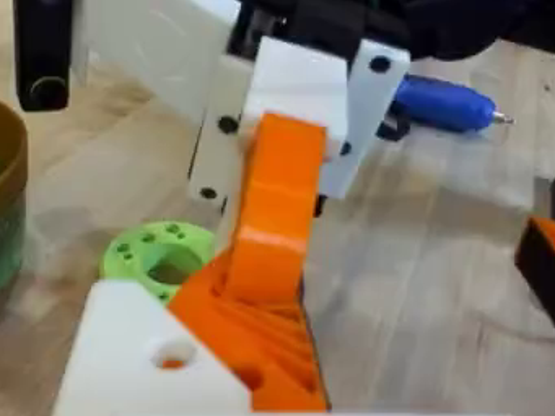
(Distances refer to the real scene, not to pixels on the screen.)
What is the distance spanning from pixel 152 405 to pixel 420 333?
1.063 feet

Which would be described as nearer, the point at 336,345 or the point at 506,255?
the point at 336,345

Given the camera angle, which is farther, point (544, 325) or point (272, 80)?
point (544, 325)

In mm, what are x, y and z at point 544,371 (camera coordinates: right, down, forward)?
(169, 104, 385)

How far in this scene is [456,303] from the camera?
0.422 meters

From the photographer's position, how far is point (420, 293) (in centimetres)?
42.3

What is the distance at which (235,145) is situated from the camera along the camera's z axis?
0.777ft

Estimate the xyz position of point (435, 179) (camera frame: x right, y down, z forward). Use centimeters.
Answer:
(14.5, -2.6, 55.4)

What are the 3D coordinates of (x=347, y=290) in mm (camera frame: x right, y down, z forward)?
(48, 57, 411)

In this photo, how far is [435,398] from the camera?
35.2 cm

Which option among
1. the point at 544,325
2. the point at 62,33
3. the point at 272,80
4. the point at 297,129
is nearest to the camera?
the point at 297,129

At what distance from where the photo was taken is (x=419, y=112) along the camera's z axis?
0.627 metres

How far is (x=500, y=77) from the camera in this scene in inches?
31.20

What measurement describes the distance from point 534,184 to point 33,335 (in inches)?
18.38

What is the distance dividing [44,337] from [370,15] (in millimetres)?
247

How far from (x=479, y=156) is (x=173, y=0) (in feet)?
1.428

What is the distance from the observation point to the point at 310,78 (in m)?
0.193

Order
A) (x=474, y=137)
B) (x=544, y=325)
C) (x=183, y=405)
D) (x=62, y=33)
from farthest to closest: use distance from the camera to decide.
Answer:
1. (x=474, y=137)
2. (x=544, y=325)
3. (x=62, y=33)
4. (x=183, y=405)

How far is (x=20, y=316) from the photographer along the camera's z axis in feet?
1.115

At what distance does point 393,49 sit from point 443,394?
0.739 ft

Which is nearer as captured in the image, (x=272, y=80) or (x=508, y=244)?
(x=272, y=80)

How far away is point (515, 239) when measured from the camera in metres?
0.499

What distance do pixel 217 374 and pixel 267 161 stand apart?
70mm
